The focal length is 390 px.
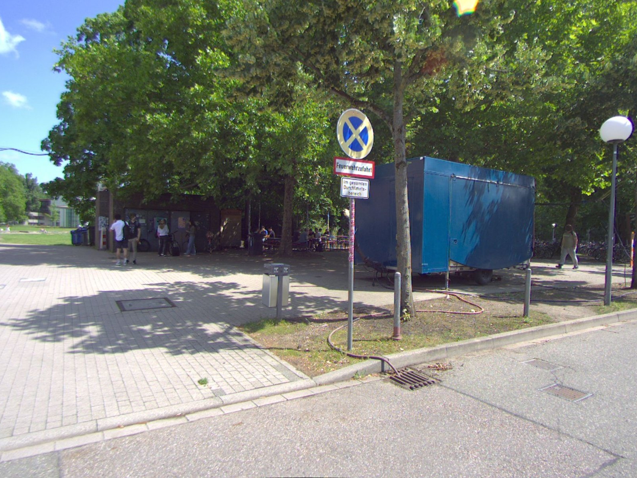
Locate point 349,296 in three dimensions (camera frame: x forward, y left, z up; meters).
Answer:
(8.17, -0.64, -1.15)

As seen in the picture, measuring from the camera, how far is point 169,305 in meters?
6.78

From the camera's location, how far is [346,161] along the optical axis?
501 cm

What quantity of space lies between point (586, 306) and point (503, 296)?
151cm

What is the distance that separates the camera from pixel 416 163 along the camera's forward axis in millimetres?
9114

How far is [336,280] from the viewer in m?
10.0

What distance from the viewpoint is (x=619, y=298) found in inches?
354

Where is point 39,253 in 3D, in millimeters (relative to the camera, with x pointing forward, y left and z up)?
(15899, 11548, -594)

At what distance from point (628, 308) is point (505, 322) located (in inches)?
152

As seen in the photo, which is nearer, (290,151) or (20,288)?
(20,288)

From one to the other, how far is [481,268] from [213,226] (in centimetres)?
1631

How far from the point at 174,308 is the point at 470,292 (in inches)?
244

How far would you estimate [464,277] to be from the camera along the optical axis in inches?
452

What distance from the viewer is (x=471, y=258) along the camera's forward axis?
10.1m

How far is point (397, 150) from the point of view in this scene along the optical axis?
20.4 ft

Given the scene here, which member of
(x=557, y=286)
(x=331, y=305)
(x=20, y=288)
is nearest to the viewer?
(x=331, y=305)

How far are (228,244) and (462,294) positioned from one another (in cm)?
1770

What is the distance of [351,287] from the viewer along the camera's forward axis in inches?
354

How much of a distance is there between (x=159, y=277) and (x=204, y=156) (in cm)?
399

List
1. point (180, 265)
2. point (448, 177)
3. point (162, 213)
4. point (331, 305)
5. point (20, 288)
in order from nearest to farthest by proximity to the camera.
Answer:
point (331, 305) < point (20, 288) < point (448, 177) < point (180, 265) < point (162, 213)

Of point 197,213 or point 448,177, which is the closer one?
point 448,177

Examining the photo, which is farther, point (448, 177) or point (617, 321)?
point (448, 177)

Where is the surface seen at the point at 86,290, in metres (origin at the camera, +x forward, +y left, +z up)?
(7.69, 4.64, -1.00)
